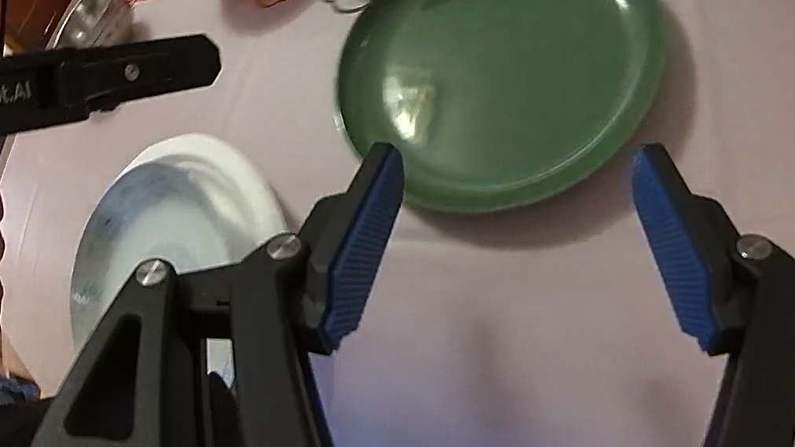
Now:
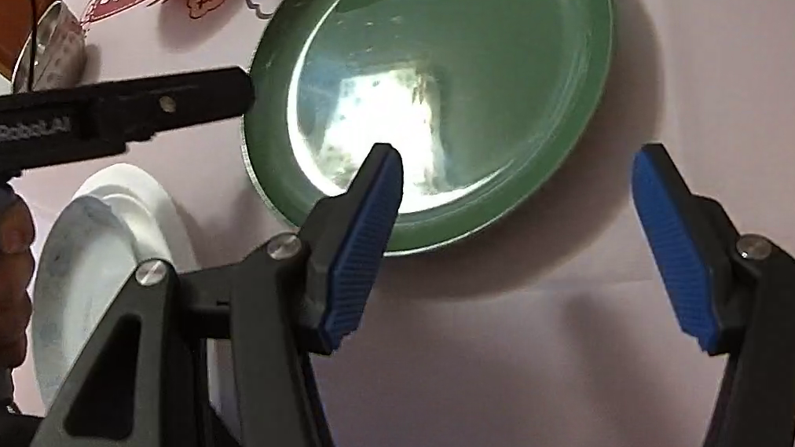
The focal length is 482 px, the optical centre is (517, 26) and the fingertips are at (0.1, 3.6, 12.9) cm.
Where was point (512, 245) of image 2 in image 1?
[548, 231]
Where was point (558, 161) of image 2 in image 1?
[605, 158]
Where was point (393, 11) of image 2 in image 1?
[475, 21]
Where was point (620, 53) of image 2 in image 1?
[667, 70]
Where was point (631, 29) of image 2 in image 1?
[673, 50]
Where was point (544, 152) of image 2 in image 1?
[592, 149]
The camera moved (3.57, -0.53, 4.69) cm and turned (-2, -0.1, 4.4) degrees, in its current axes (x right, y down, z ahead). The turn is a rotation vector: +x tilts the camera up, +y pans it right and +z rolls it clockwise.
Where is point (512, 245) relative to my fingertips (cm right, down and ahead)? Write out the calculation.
Same point in image 1: (548, 231)
Lens distortion: too large to triangulate
Estimated depth ≈ 15.5 cm
Right of the camera ≈ -0.2 cm
Down from the camera ≈ 7.6 cm
Offset = (right, down, depth) - fingertips = (-0.2, 7.6, 15.5) - (0.1, 3.6, 12.9) = (-0.3, 4.0, 2.6) cm
Would the fingertips close on that exact spot? no
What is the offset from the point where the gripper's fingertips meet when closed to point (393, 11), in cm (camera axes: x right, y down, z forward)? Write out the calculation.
Same point in image 1: (475, 21)
Lens distortion: small
With the camera's turn undone = (475, 21) rotated by (2, 0.1, -4.4) degrees = (475, 7)
Parallax in x = 475 - 393 = 82 px
Pixels from centre = 475 - 517 = -42 px
Depth = (focal length · move right - pixels from centre · move ahead) / parallax = (482 · 3.57 - (-42) · 4.69) / 82 = (1720.74 - (-196.98)) / 82 = 1917.72 / 82 = 23.4 cm
Right of the camera ≈ -6.2 cm
Down from the camera ≈ -0.8 cm
Offset = (right, down, depth) - fingertips = (-6.2, -0.8, 23.4) - (0.1, 3.6, 12.9) = (-6.3, -4.4, 10.5) cm
Would the fingertips close on that exact spot? no
